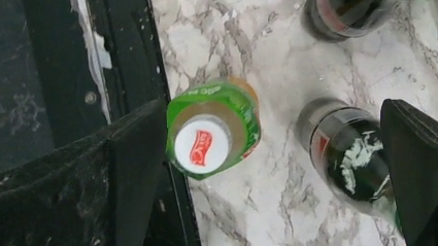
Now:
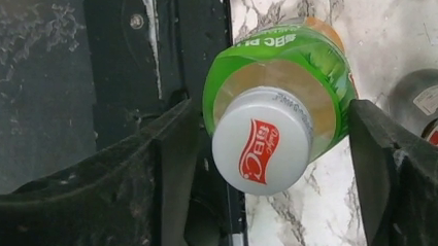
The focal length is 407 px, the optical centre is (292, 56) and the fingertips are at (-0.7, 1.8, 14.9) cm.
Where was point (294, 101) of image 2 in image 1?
[220, 121]
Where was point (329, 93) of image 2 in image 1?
[241, 118]
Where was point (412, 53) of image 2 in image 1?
[308, 88]
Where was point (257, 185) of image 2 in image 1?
[200, 167]
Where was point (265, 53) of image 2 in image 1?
[200, 98]
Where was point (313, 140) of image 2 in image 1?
[233, 145]
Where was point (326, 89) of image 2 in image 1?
[239, 116]
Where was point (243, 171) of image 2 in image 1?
[192, 159]
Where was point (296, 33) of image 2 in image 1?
[221, 85]
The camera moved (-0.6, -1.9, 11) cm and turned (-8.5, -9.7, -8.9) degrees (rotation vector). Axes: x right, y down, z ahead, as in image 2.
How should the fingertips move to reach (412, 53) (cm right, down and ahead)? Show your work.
Match in image 1: (308, 88)
Lens distortion: small
Corrected for the turn = (308, 88) rotated by (8.5, 9.7, 8.9) degrees = (377, 35)
Parallax in x = 377 - 412 = -35 px
Pixels from centre = 377 - 292 = 85 px
Depth = (focal length * move right - pixels from centre * move ahead) / parallax = (407 * (-0.6) - 85 * 11) / (-35) = (-244.2 - 935) / (-35) = -1179.2 / (-35) = 33.7 cm
Right of the camera = (x - centre x) * depth / focal length = (412 - 292) * 33.7 / 407 = 9.9 cm
Down from the camera = (y - centre y) * depth / focal length = (53 - 56) * 33.7 / 407 = -0.2 cm
From the fingertips = (right, down, depth) - fingertips = (9.9, -0.2, 33.7) - (-0.7, 1.8, 14.9) = (10.6, -2.0, 18.8) cm
Between the fingers? no
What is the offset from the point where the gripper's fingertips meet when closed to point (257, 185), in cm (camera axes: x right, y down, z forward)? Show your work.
Match in image 1: (200, 167)
Lens distortion: small
Corrected for the turn = (200, 167) rotated by (8.5, 9.7, 8.9) degrees = (261, 93)
Parallax in y = 93 - 185 = -92 px
Pixels from centre = 93 - 56 = 37 px
Depth = (focal length * move down - pixels from centre * move ahead) / parallax = (407 * (-1.9) - 37 * 11) / (-92) = (-773.3 - 407) / (-92) = -1180.3 / (-92) = 12.8 cm
Right of the camera = (x - centre x) * depth / focal length = (257 - 292) * 12.8 / 407 = -1.1 cm
Down from the camera = (y - centre y) * depth / focal length = (185 - 56) * 12.8 / 407 = 4.1 cm
From the fingertips = (right, down, depth) - fingertips = (-1.1, 4.1, 12.8) - (-0.7, 1.8, 14.9) = (-0.4, 2.3, -2.1) cm
Between the fingers? maybe
